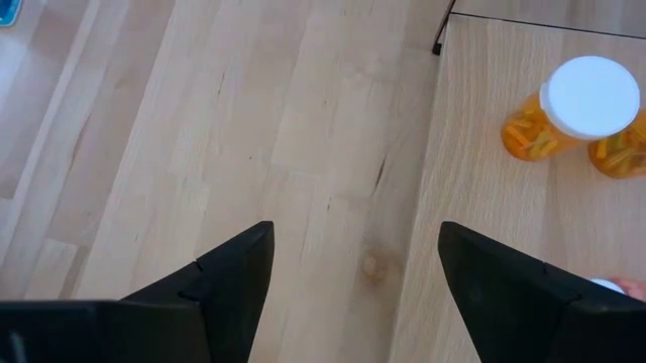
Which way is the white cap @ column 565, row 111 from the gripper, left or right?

Right, I think.

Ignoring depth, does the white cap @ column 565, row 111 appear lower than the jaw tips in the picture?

No.

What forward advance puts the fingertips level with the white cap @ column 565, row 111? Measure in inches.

It's 3 inches.

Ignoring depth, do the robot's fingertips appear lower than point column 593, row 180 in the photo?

Yes.

